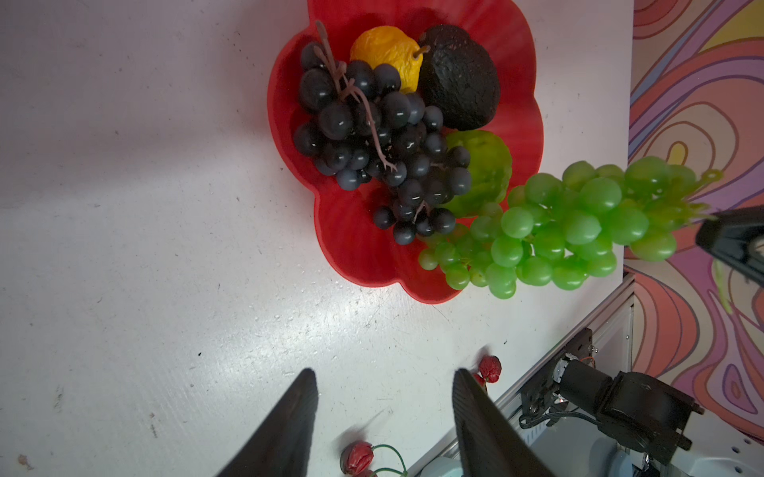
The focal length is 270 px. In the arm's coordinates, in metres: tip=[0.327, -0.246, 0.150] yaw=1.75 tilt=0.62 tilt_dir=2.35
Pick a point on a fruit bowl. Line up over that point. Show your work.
Fruit bowl: at (364, 255)
Going straight down, the gripper lands at: (292, 282)
Gap right in the image ~ 0.047 m
Gap up in the image ~ 0.022 m
Image right, in the arm's axes = (cos(yaw), sin(yaw)) = (cos(1.75), sin(1.75)) = (-0.178, 0.984)
Image up, in the arm's axes = (-sin(yaw), cos(yaw)) = (-0.984, -0.178)
Move = gap right * image right + gap up * image up = 0.047 * (-0.178, 0.984) + 0.022 * (-0.984, -0.178) = (-0.030, 0.042) m
New position = tip + move = (0.327, -0.246) + (-0.030, 0.042) = (0.297, -0.204) m
Distance to move = sqrt((-0.030)**2 + 0.042**2) = 0.052 m
Lined up already (within 0.02 m)? 0.052 >= 0.02, so no
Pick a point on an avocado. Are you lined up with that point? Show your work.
Avocado: at (460, 86)
Going straight down, the gripper lands at: (292, 282)
Gap right in the image ~ 0.118 m
Gap up in the image ~ 0.141 m
Image right, in the arm's axes = (cos(yaw), sin(yaw)) = (cos(1.75), sin(1.75)) = (-0.178, 0.984)
Image up, in the arm's axes = (-sin(yaw), cos(yaw)) = (-0.984, -0.178)
Move = gap right * image right + gap up * image up = 0.118 * (-0.178, 0.984) + 0.141 * (-0.984, -0.178) = (-0.160, 0.091) m
New position = tip + move = (0.327, -0.246) + (-0.160, 0.091) = (0.167, -0.155) m
Distance to move = sqrt((-0.160)**2 + 0.091**2) = 0.184 m
Lined up (within 0.02 m)? 0.184 >= 0.02, so no
